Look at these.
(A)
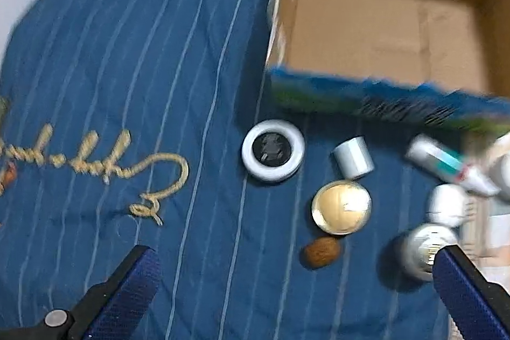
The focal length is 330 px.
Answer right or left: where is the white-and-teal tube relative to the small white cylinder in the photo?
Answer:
right
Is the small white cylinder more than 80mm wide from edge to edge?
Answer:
no
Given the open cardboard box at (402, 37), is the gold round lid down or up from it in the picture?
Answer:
down
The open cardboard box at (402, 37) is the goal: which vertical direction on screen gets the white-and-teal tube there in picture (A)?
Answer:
up
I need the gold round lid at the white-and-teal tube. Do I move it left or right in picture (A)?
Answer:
right
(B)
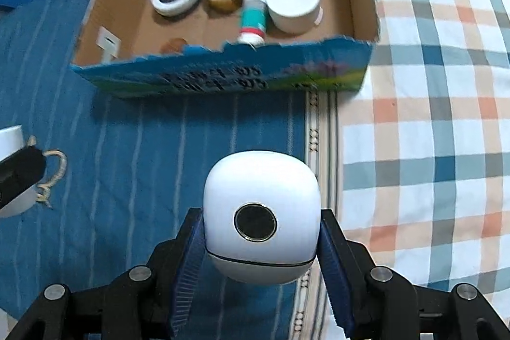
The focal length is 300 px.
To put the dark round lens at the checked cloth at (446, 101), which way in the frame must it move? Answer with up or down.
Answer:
up
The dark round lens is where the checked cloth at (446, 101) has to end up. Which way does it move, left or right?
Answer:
left
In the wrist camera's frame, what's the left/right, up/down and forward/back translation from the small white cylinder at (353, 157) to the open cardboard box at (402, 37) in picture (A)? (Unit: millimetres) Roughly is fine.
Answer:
right by 89mm, up by 172mm, forward by 72mm
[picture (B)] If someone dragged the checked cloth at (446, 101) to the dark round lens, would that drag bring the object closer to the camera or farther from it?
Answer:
closer
